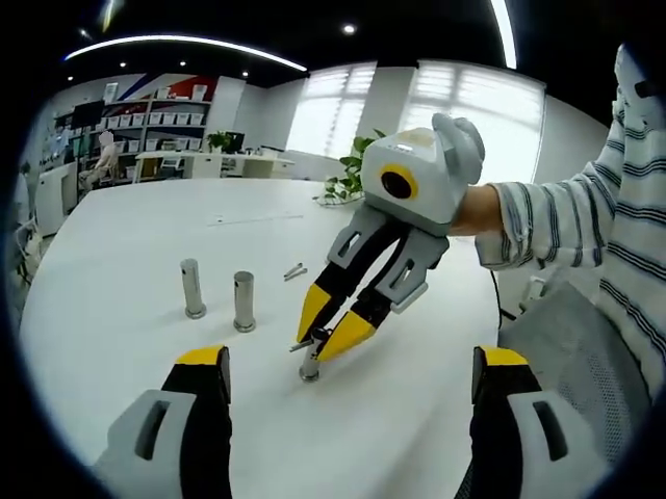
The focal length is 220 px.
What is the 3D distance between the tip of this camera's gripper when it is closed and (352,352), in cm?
12.2

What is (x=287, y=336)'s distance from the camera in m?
0.22

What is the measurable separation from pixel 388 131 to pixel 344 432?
3.02 metres

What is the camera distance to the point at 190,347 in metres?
0.16

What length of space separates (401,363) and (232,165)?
14.823 ft

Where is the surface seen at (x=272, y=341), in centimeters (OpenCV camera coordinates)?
(-8.0, 9.2, 21.0)

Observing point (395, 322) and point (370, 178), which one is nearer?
point (370, 178)

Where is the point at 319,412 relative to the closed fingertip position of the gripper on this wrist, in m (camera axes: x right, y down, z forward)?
(-0.027, 0.076, 0.036)

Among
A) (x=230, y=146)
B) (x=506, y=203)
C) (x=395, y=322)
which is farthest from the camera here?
(x=230, y=146)

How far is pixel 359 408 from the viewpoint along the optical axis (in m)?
0.16

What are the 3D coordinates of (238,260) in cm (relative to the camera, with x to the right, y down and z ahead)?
(-17.8, 1.1, 33.0)

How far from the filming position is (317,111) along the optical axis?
331.3 cm

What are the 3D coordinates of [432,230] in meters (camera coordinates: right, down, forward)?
(0.063, -0.018, 0.155)

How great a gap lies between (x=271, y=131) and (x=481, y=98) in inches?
164.22

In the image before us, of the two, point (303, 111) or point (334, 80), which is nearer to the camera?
point (334, 80)

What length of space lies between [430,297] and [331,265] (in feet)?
0.91

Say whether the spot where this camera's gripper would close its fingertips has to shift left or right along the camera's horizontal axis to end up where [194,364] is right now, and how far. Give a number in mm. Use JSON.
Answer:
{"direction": "left", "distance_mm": 69}

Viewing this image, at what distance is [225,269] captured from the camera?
0.974 feet

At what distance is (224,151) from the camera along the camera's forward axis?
274.2 centimetres

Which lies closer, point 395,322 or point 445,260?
point 395,322

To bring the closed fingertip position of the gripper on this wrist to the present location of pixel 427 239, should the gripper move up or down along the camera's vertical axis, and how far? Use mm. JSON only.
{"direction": "up", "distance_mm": 69}

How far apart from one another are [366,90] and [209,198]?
3175 millimetres

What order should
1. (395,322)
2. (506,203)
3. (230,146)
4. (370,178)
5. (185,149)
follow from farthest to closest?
(185,149)
(230,146)
(395,322)
(506,203)
(370,178)

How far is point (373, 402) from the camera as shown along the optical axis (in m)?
0.17

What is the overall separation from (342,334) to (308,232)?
403mm

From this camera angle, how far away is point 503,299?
6.521 ft

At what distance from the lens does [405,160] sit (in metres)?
0.12
